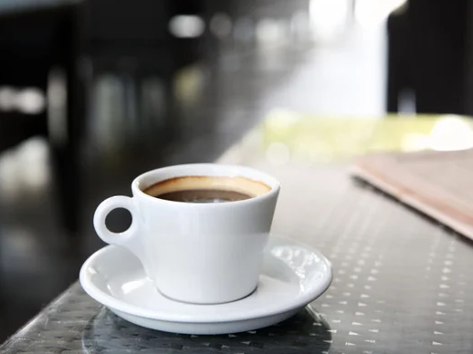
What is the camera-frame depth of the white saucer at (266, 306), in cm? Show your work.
Edges: (82, 288), (332, 272)
Actual size across the view ≈ 13.8 cm
Size in pixels = √((332 − 82)² + (288 − 272)²) = 251 px
Focal length ≈ 1400 px
Depth = focal length × actual size / size in pixels = 1400 × 13.8 / 251 = 77.0 cm
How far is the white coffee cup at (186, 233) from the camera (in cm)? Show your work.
Edges: (93, 223), (271, 223)
Actual size across the view ≈ 9.6 cm
Size in pixels = 271 − 93 = 178 px
Depth = focal length × actual size / size in pixels = 1400 × 9.6 / 178 = 75.5 cm
